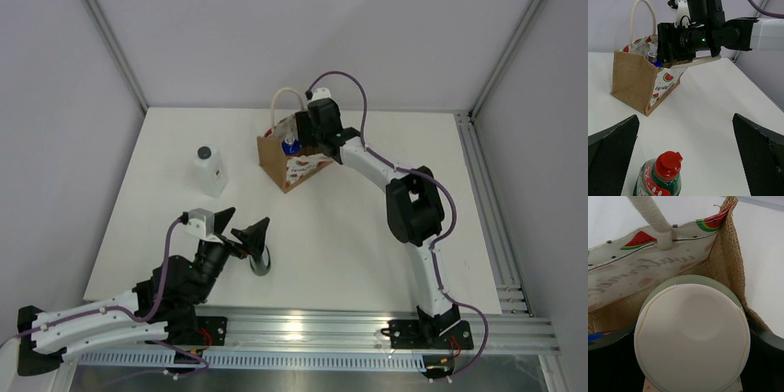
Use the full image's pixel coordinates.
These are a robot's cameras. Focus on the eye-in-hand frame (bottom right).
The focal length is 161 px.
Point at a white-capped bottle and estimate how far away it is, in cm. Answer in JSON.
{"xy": [692, 336], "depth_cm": 7.9}
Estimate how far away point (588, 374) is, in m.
0.04
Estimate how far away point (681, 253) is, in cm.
16.7
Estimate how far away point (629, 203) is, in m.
0.29
